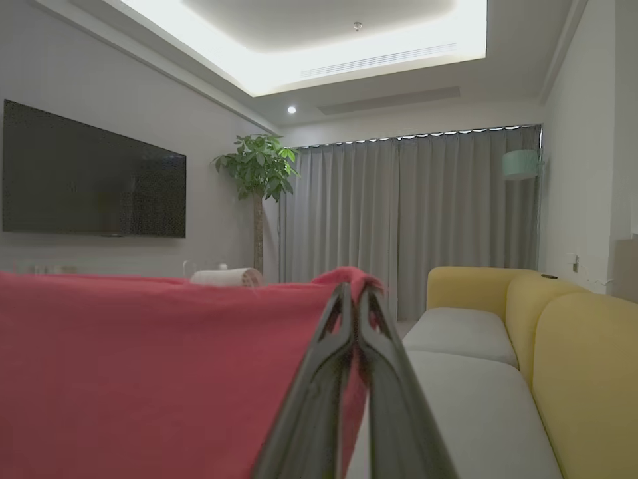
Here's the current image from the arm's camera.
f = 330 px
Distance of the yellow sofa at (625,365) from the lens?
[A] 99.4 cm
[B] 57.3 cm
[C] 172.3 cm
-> [B]
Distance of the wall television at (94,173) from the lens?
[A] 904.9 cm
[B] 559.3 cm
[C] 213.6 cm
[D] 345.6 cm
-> [C]
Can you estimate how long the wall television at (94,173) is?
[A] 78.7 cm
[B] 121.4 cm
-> [B]
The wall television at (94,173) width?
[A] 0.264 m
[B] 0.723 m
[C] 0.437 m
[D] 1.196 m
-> [B]
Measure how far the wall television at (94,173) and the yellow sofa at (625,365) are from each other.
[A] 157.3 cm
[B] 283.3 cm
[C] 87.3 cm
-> [B]
